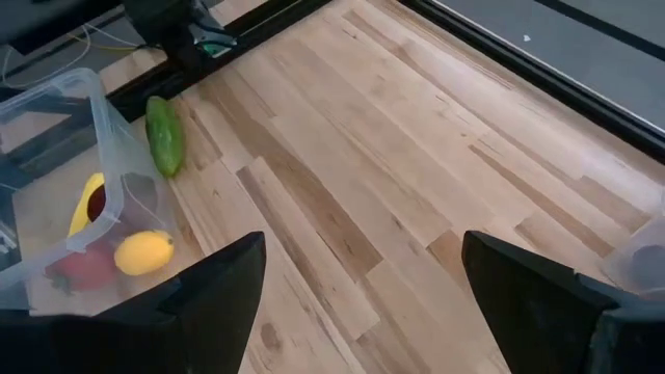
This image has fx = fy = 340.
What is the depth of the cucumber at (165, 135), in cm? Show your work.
True span ≈ 5.1 cm
Edge pixels: (148, 139), (183, 131)
Span in the image = √((183 - 148)² + (139 - 131)²) = 36 px
Distance from the camera = focal length · true span / span in the image = 340 · 5.1 / 36 = 48.2 cm
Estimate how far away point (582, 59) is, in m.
1.58
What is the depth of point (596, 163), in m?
0.40
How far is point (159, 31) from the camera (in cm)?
51.0
